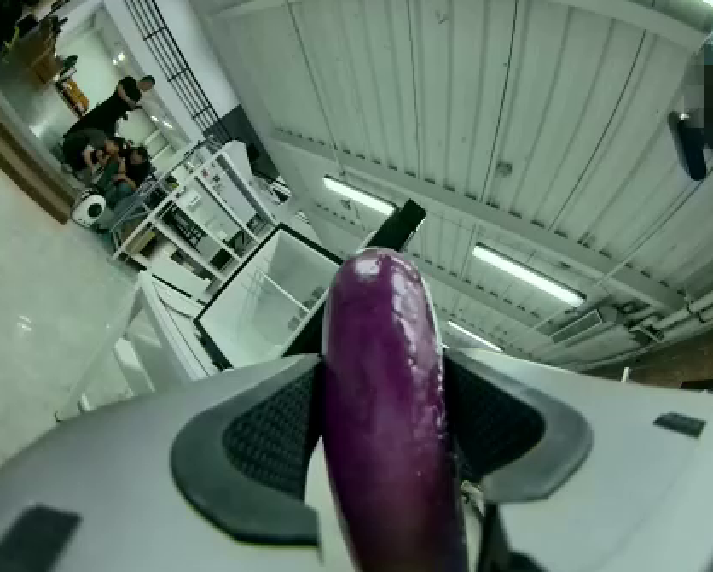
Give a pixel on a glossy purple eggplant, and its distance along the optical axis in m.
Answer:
(386, 463), 0.077 m

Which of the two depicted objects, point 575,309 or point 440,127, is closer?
point 440,127

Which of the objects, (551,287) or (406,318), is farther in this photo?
(551,287)

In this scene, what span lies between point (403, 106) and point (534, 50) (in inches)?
47.18

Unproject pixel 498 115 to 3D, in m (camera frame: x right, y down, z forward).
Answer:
(1.027, -1.194, 1.417)

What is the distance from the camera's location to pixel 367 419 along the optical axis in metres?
0.082

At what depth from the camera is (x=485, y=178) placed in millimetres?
2020

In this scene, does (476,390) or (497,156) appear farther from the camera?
(497,156)

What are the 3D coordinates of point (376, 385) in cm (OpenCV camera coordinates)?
(0.6, 3.2, 8.4)

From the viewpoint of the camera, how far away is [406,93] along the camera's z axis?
171.7cm

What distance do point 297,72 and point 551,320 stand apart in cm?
464.6

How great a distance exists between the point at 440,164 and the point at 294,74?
1960mm

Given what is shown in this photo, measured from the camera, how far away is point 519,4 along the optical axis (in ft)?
2.280

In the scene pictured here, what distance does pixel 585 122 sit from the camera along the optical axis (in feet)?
3.414

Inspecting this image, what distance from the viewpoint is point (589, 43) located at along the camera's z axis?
646mm

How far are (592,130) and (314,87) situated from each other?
104.38 inches

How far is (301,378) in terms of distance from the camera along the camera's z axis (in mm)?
88

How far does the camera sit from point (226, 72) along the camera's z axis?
8.220 feet
